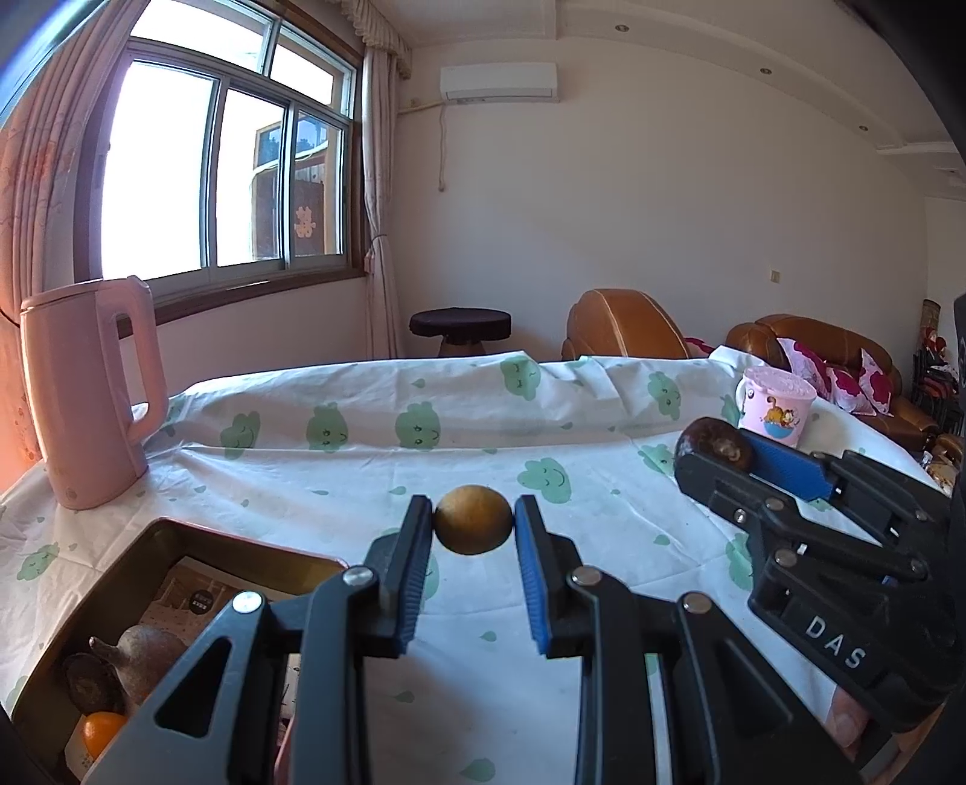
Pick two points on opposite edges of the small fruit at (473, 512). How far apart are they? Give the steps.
Physical size ≈ 2.3 cm
Edge pixels: (473, 485), (473, 554)
Size in the image = 554 − 485 = 69 px
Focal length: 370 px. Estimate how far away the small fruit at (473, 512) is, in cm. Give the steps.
Depth = focal length × physical size / size in the image = 370 × 2.3 / 69 = 12.3 cm
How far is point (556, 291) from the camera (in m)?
2.311
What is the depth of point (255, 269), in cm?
132.1
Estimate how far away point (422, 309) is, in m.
2.471
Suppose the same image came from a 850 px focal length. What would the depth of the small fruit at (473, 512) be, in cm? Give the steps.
Depth = focal length × physical size / size in the image = 850 × 2.3 / 69 = 28.3 cm
